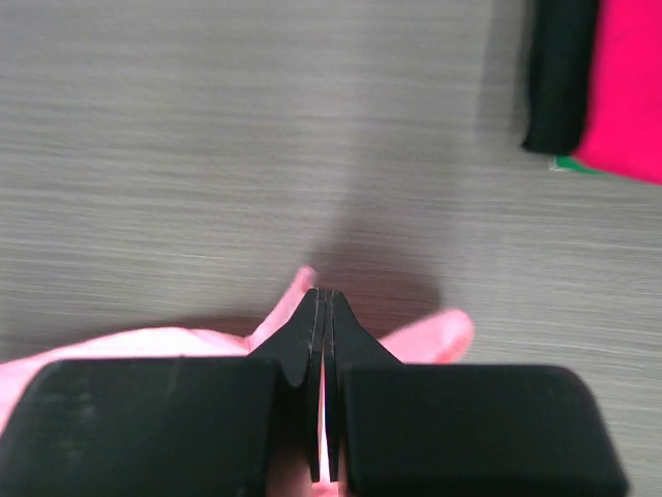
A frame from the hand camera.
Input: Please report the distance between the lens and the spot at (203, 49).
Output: 36.4 centimetres.
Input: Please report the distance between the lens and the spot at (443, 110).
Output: 34.7 centimetres.
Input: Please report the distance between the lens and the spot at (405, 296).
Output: 36.4 centimetres.
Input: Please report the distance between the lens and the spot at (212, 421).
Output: 3.1 centimetres.
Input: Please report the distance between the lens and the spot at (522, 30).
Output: 33.6 centimetres.
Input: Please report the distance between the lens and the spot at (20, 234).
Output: 39.6 centimetres.
